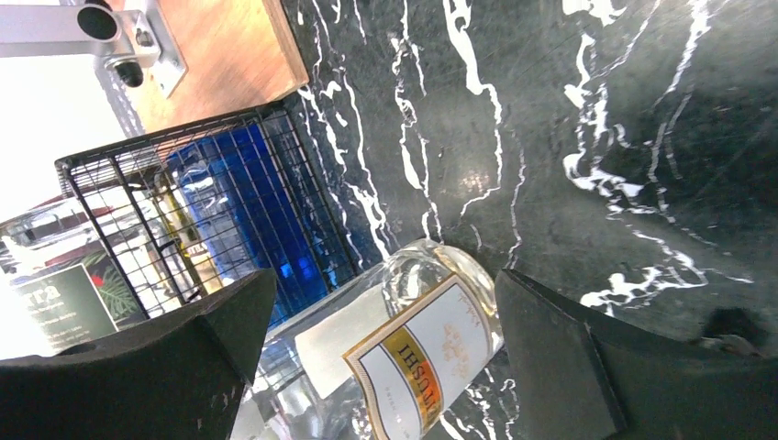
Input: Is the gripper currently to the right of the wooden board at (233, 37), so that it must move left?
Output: yes
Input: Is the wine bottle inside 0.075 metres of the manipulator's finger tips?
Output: yes
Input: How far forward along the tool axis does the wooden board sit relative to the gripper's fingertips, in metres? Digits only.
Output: 0.219
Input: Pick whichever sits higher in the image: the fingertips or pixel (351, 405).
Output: the fingertips
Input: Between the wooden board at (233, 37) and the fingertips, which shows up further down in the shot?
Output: the fingertips
